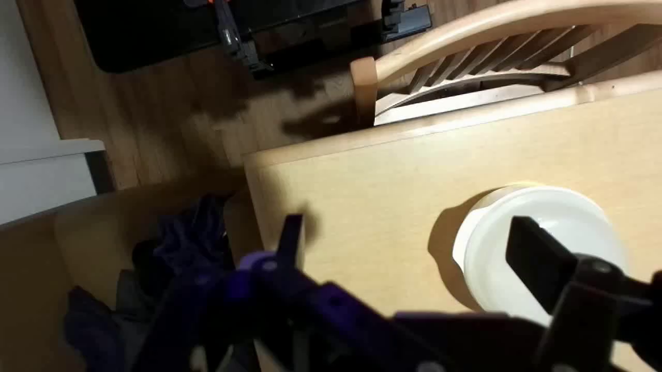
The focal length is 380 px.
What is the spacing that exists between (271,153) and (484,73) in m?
0.466

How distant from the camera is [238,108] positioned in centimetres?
134.3

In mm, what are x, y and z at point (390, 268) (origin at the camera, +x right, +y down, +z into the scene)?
(93, 134, 629)

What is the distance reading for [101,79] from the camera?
134.1 centimetres

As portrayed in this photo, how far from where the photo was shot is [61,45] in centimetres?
132.0

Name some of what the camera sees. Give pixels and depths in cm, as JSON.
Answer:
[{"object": "lid", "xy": [579, 219], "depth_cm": 48.5}]

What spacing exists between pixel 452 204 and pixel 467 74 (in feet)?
1.038

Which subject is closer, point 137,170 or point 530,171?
point 530,171

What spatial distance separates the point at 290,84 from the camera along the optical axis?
1.320 metres

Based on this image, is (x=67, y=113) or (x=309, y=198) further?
(x=67, y=113)

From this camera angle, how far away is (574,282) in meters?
0.100

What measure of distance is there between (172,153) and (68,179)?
0.335 meters

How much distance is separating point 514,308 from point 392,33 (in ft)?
3.166

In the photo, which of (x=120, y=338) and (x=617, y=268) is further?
(x=120, y=338)

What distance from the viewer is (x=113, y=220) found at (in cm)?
96.0

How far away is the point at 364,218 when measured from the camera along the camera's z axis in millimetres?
615

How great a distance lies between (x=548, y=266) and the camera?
0.424ft

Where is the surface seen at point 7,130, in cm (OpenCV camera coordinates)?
(-97.9, -17.2, 113.9)
